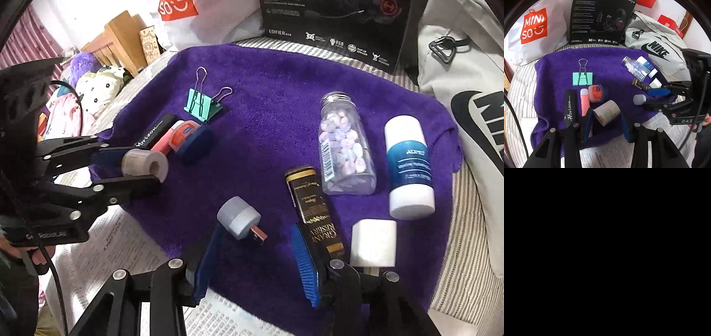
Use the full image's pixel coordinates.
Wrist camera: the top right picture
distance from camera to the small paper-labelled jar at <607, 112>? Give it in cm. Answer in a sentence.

Measured from the camera, the small paper-labelled jar at <607, 112> is 10.1 cm away.

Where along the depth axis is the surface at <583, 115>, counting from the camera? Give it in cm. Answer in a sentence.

Along the camera's viewing axis, the surface at <583, 115> is 12.1 cm out.

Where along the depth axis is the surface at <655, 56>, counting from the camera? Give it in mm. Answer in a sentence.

The camera is separated from the surface at <655, 56> by 272 mm.

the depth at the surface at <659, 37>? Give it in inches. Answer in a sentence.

The range from the camera to the surface at <659, 37> is 9.0 in.

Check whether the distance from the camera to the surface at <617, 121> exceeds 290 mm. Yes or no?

no

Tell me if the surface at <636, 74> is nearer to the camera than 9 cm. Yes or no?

no

